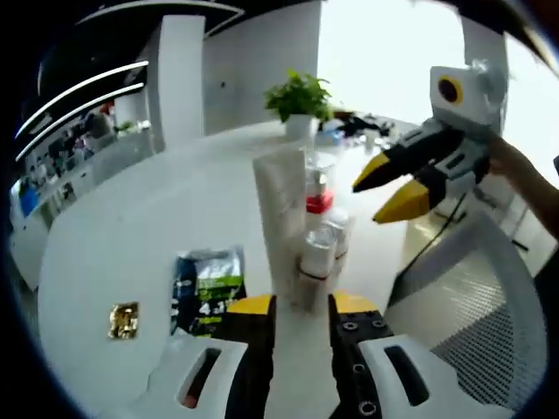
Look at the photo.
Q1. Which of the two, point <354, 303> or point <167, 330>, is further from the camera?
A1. point <167, 330>

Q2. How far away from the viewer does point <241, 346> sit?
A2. 62 millimeters

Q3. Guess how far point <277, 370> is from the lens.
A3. 148 millimeters

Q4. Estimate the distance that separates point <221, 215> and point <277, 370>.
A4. 304 millimeters

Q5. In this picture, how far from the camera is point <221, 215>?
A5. 382 millimeters

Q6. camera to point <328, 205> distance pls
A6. 183 millimeters

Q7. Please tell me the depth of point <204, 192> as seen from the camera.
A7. 468 millimeters

